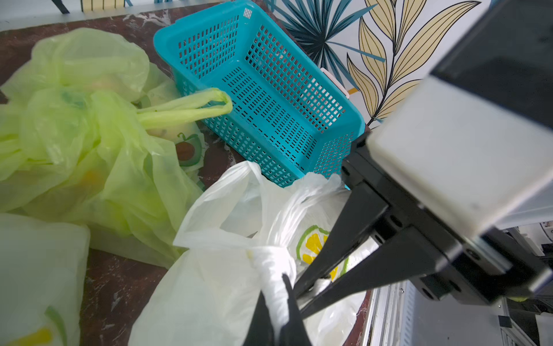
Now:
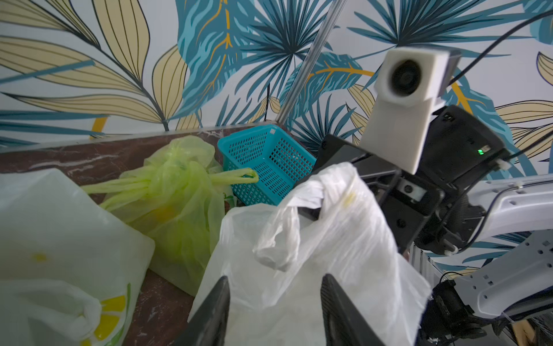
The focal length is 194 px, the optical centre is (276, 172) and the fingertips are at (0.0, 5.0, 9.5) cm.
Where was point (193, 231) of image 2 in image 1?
[138, 208]
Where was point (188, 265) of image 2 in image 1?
[147, 242]
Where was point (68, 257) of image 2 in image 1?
out of view
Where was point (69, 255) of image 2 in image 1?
out of view
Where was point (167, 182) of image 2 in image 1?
[56, 139]
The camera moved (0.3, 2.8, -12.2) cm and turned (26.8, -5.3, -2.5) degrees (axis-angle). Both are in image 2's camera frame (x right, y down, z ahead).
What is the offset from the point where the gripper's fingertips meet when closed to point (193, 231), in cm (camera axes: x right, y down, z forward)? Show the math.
In image 1: (138, 208)
Lens distortion: small
Corrected for the turn = (138, 208) rotated by (-26.8, 5.3, 2.5) degrees = (134, 306)
Shift in y = 306 - 231 = 75 px
Pixels from centre = 306 - 172 = 134 px
Depth = (focal length × move down - pixels from centre × move ahead) / shift = (194 × 2.8 - 134 × (-12.2)) / 75 = (543.2 - (-1634.8)) / 75 = 2178 / 75 = 29.0 cm
Right of the camera ≈ -12.3 cm
Down from the camera ≈ 8.3 cm
Offset = (right, down, depth) - fingertips = (-12.3, 8.3, 29.0) - (0.0, 5.0, 9.5) = (-12.3, 3.3, 19.5) cm
Between the fingers? no
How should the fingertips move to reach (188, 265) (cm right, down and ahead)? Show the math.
In image 1: (147, 242)
Lens distortion: small
Corrected for the turn = (147, 242) rotated by (-26.8, 5.3, 2.5) degrees = (128, 358)
Shift in y = 358 - 265 = 93 px
Pixels from centre = 358 - 172 = 186 px
Depth = (focal length × move down - pixels from centre × move ahead) / shift = (194 × 2.8 - 186 × (-12.2)) / 93 = (543.2 - (-2269.2)) / 93 = 2812.4 / 93 = 30.2 cm
Right of the camera ≈ -13.6 cm
Down from the camera ≈ 13.6 cm
Offset = (right, down, depth) - fingertips = (-13.6, 13.6, 30.2) - (0.0, 5.0, 9.5) = (-13.6, 8.6, 20.7) cm
Between the fingers? no
